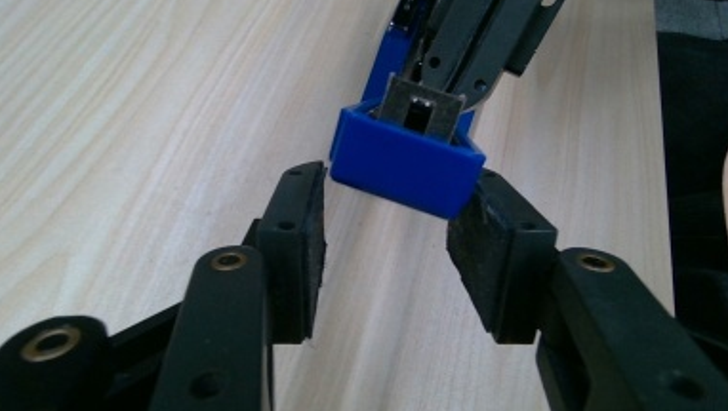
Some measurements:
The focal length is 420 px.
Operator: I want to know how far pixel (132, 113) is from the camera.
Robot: ~18.8 centimeters.
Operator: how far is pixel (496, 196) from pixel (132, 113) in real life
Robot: ~17.4 centimeters.
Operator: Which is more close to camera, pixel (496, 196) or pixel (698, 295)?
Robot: Pixel (496, 196).
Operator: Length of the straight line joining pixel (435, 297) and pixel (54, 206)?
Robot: ~15.7 centimeters.
